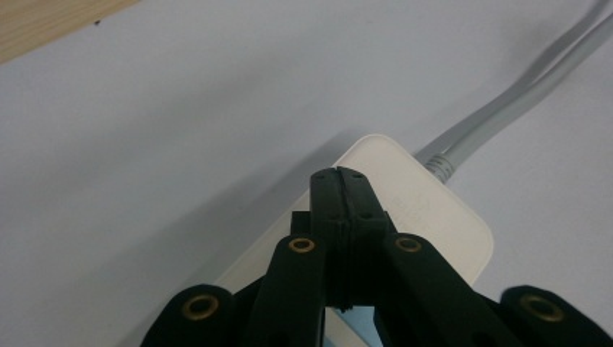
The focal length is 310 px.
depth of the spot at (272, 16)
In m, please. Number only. 0.179
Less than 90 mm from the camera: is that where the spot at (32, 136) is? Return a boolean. False
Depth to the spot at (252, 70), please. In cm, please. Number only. 16.7
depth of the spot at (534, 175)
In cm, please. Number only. 16.7
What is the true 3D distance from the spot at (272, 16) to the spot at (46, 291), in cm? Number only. 17.1
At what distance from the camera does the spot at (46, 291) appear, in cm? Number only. 12.7
